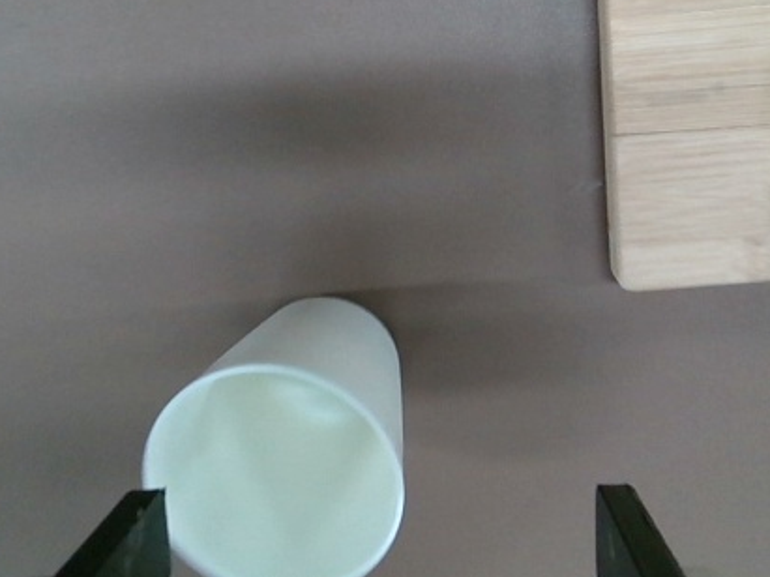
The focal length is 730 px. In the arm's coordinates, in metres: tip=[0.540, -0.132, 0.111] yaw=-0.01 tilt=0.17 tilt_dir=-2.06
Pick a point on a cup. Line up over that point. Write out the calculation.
Cup: at (278, 450)
Going straight down, the gripper lands at: (421, 311)
Gap right in the picture ≈ -0.051 m
Gap up in the picture ≈ -0.044 m
Picture right, in the arm's axes = (cos(yaw), sin(yaw)) = (cos(-0.01), sin(-0.01)) = (1.000, -0.010)
Picture up, in the arm's axes = (-sin(yaw), cos(yaw)) = (0.010, 1.000)
Move = gap right × picture right + gap up × picture up = -0.051 × (1.000, -0.010) + (-0.044) × (0.010, 1.000) = (-0.051, -0.043) m
Goal = tip + move = (0.540, -0.132) + (-0.051, -0.043) = (0.489, -0.175) m
Distance to move = √((-0.051)² + (-0.043)²) = 0.067 m
Lined up already (within 0.02 m)? 0.067 ≥ 0.02, so no
